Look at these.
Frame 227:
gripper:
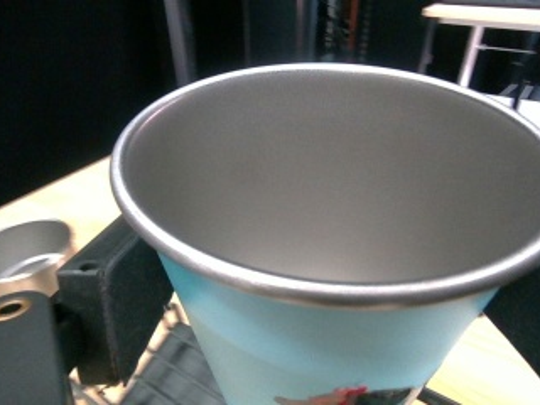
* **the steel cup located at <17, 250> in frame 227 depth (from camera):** 327 millimeters.
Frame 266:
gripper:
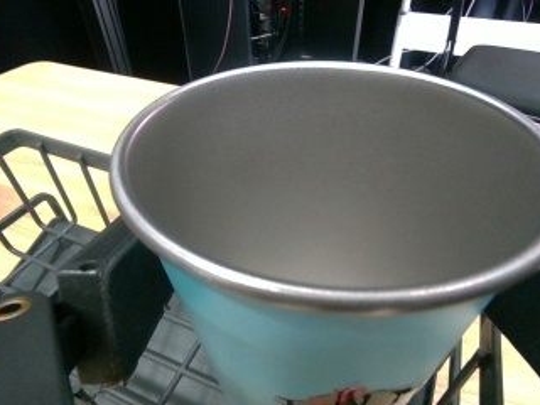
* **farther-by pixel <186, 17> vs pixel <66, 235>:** 1220 millimeters.
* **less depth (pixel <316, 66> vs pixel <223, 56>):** Pixel <316, 66>.
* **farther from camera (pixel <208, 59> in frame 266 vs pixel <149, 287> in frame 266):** Pixel <208, 59> in frame 266.
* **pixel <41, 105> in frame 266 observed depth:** 441 millimeters.
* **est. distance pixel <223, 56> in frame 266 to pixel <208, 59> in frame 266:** 74 millimeters.
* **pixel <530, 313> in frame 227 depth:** 72 millimeters.
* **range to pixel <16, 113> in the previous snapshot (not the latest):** 1100 millimeters.
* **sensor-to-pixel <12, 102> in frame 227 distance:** 1085 millimeters.
